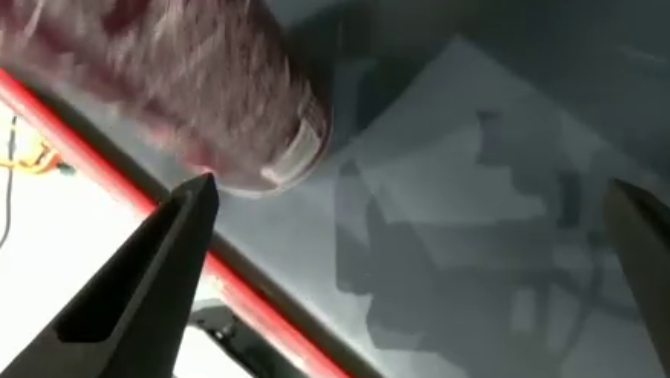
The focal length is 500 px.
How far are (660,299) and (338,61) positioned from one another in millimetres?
191

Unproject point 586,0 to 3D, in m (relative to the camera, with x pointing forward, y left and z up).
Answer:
(0.240, -0.125, 0.093)

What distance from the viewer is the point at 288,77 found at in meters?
0.192

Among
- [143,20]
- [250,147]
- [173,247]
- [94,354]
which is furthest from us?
[250,147]

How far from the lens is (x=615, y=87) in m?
0.229

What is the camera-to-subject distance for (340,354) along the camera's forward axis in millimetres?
222

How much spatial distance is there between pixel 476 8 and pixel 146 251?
21.0 centimetres

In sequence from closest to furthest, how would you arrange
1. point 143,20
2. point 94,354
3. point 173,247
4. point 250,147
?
point 94,354
point 173,247
point 143,20
point 250,147

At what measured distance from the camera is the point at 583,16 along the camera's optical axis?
23.9cm

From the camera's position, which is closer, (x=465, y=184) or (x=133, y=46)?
(x=133, y=46)

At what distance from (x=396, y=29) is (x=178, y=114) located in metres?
0.134

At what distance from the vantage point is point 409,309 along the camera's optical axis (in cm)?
22.2

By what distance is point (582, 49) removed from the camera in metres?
0.235

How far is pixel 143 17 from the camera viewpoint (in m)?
0.121

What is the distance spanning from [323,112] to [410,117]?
0.138 ft

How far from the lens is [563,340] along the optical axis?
0.689 ft

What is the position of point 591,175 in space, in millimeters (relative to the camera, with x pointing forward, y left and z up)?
(223, -119, 6)

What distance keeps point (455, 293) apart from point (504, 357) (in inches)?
1.38

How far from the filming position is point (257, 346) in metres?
1.060

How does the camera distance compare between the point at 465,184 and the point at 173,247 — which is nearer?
the point at 173,247

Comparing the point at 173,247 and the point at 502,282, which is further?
the point at 502,282

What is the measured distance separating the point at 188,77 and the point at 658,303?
130mm

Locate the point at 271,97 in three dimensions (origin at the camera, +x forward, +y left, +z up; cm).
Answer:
(18.5, 2.3, 3.3)
